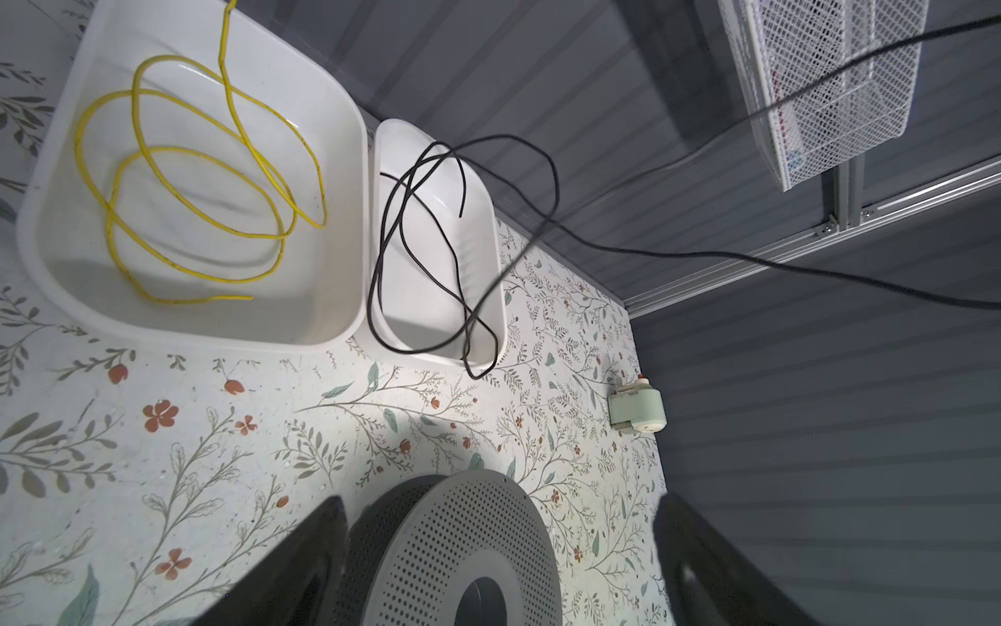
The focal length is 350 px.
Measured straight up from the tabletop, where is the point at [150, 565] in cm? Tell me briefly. The point at [150, 565] is 0.0 centimetres above the tabletop.
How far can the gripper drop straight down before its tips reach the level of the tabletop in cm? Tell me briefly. To bring its tips level with the tabletop, the hand must descend 22.5 centimetres.
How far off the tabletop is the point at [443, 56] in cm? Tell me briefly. The point at [443, 56] is 10.0 centimetres above the tabletop.
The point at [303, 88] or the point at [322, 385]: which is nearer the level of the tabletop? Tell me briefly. The one that's lower is the point at [322, 385].
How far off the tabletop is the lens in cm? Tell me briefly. The lens's height over the tabletop is 29.8 centimetres.
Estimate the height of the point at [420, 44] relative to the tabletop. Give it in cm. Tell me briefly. The point at [420, 44] is 9.1 centimetres above the tabletop.
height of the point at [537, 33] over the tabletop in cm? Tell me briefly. Relative to the tabletop, the height of the point at [537, 33] is 19.3 centimetres.
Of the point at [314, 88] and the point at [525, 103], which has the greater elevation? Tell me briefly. Of the point at [314, 88] and the point at [525, 103], the point at [525, 103] is higher.
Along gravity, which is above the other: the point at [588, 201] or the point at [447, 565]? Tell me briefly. Of the point at [588, 201] and the point at [447, 565], the point at [588, 201] is higher.
